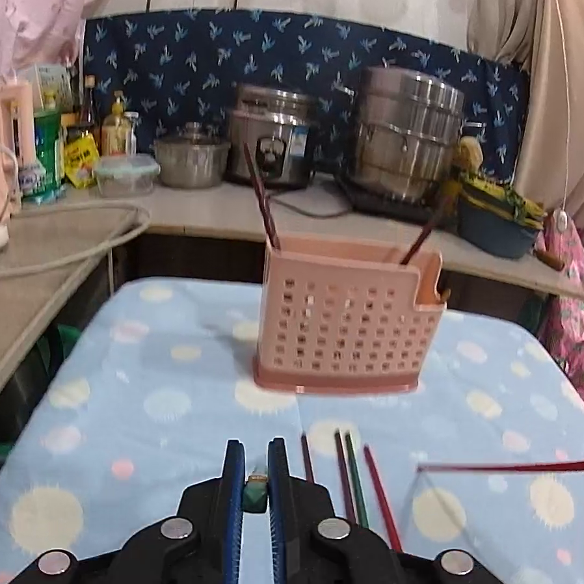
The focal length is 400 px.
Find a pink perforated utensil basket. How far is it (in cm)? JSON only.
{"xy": [350, 319], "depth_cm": 36.9}
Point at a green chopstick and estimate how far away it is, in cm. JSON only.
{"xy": [350, 451], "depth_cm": 34.7}
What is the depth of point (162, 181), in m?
0.90
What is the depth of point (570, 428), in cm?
38.7
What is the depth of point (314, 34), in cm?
91.8
